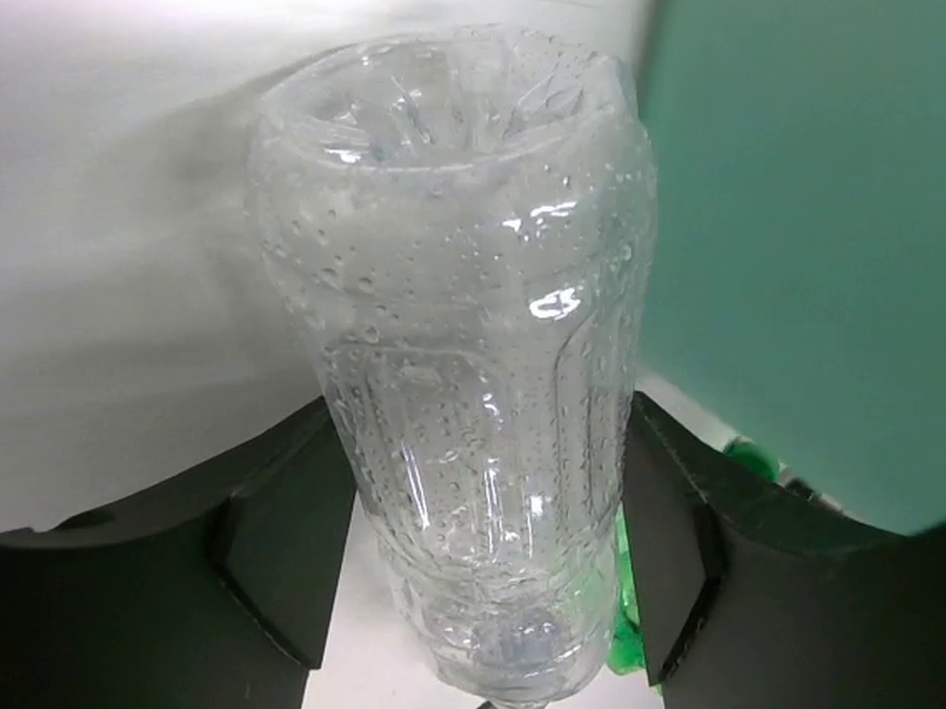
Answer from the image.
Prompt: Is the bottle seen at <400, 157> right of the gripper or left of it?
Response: Left.

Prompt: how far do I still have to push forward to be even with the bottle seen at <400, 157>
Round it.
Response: Approx. 2 cm.

